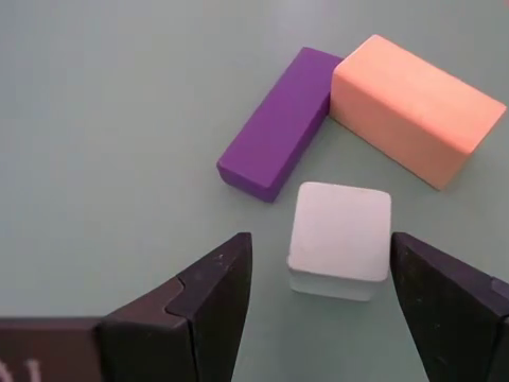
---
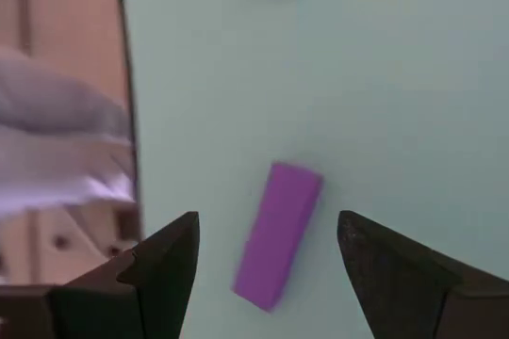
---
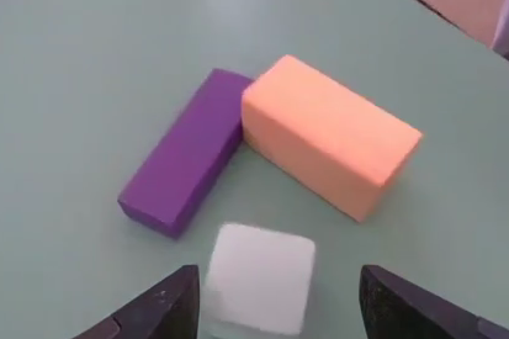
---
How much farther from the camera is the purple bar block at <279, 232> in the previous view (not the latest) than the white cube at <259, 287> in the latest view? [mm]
51 mm
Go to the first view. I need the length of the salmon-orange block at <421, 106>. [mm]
about 58 mm
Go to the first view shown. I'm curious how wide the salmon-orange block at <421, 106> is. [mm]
about 37 mm
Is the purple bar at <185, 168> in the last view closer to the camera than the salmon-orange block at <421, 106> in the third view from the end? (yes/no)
no
